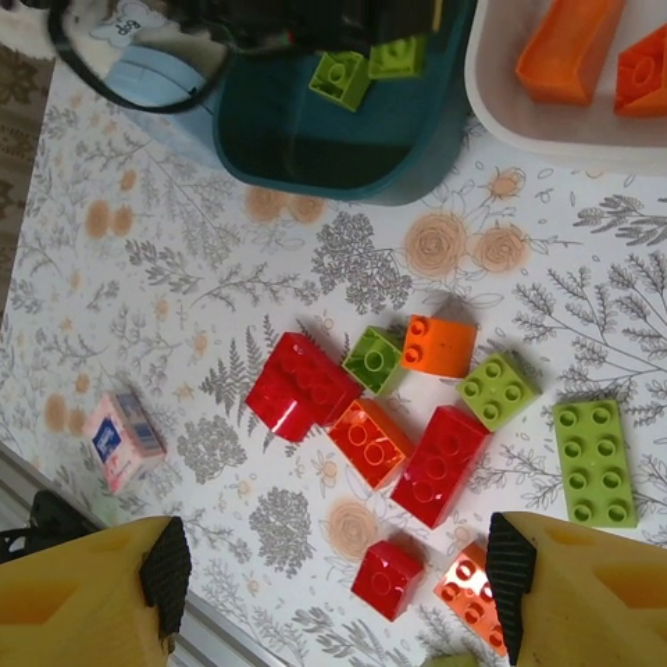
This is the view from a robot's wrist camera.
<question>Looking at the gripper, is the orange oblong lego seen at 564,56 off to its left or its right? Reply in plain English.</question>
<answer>Compared with the jaws, the orange oblong lego seen at 564,56 is off to the right.</answer>
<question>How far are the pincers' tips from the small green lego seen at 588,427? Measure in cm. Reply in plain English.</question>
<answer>Right now, the small green lego seen at 588,427 is 22.6 centimeters from the gripper tips.</answer>
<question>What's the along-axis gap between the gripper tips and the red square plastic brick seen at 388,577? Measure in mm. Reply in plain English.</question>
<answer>The axial distance from the jaws to the red square plastic brick seen at 388,577 is 158 millimeters.</answer>
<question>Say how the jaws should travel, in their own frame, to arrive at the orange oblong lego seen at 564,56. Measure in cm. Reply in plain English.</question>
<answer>The hand-frame displacement from the fingertips to the orange oblong lego seen at 564,56 is 11.9 centimeters right, 8.4 centimeters up and 23.7 centimeters forward.</answer>
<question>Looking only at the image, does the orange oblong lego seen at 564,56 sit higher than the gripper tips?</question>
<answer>Yep.</answer>
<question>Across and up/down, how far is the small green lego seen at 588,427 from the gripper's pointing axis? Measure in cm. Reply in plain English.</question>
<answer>The alignment correction needed for the small green lego seen at 588,427 in the end effector's frame is 13.2 centimeters right and 8.9 centimeters down.</answer>
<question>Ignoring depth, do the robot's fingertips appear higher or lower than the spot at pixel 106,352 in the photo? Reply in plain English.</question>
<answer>The robot's fingertips are lower in the photo.</answer>
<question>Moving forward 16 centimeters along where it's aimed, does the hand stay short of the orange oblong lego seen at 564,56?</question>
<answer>Yep.</answer>
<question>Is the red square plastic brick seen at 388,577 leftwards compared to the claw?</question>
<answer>Nope.</answer>
